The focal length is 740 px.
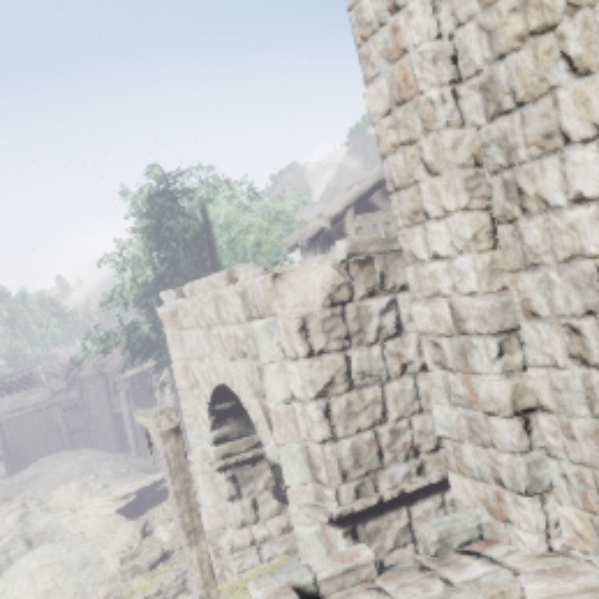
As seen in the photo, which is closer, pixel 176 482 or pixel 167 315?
pixel 176 482

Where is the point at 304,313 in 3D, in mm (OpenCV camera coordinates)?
(120, 234, 10475)

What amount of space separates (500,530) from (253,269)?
6.17 meters

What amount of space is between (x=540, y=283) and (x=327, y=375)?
505 centimetres

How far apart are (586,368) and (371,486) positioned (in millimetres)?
5704

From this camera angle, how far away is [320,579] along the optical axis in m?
6.40

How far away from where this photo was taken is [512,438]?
621 cm

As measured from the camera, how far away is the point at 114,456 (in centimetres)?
4070

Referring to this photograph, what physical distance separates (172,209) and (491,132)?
27576 mm

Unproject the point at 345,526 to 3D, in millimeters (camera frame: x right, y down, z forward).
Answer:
(707, 3293, 10445)

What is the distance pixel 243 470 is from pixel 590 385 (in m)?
11.2

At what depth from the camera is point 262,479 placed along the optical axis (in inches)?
627

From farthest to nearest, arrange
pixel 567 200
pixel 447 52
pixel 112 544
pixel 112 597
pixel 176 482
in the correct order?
pixel 112 544 → pixel 112 597 → pixel 176 482 → pixel 447 52 → pixel 567 200

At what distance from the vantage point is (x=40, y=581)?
2190 centimetres

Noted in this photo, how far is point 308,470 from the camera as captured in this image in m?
11.0

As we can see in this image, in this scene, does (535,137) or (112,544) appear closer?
(535,137)

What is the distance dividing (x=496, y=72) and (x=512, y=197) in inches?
38.9

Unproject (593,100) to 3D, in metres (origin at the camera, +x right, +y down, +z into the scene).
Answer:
(2.02, -1.34, 4.96)

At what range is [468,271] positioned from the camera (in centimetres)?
631

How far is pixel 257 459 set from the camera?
52.1 ft

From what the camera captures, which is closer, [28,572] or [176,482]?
[176,482]

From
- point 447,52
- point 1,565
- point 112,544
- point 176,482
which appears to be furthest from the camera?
point 1,565

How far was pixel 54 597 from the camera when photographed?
19.7 m
